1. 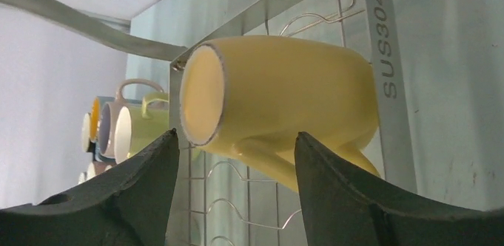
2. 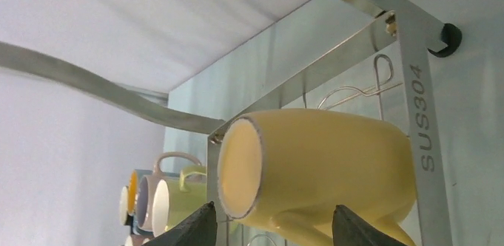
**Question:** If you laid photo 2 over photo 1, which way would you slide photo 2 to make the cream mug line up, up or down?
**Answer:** Up.

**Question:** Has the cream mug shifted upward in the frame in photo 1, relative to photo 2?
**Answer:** Yes.

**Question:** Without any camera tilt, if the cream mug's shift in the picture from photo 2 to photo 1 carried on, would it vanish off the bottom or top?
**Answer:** Top.

